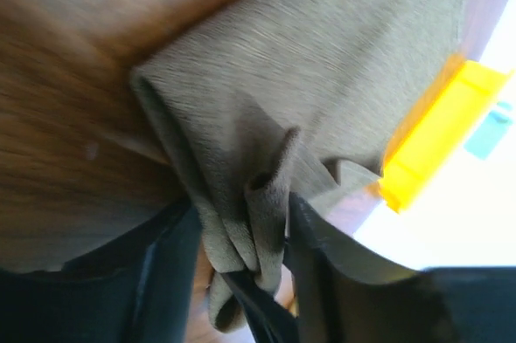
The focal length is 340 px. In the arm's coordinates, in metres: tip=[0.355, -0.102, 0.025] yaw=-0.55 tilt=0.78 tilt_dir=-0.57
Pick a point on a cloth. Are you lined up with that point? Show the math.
Cloth: at (287, 92)
Going straight down, the gripper lands at: (243, 196)
Gap right in the picture ≈ 0.034 m
Gap up in the picture ≈ 0.034 m
Picture right, in the arm's axes = (cos(yaw), sin(yaw)) = (cos(-0.55), sin(-0.55)) = (0.853, -0.523)
Picture up, in the arm's axes = (-sin(yaw), cos(yaw)) = (0.523, 0.853)
Move = gap right × picture right + gap up × picture up = 0.034 × (0.853, -0.523) + 0.034 × (0.523, 0.853) = (0.047, 0.011) m
Target = tip + move = (0.355, -0.102) + (0.047, 0.011) = (0.402, -0.091) m
Length of the move = √(0.047² + 0.011²) = 0.048 m
Lined up (within 0.02 m)? 0.048 ≥ 0.02, so no
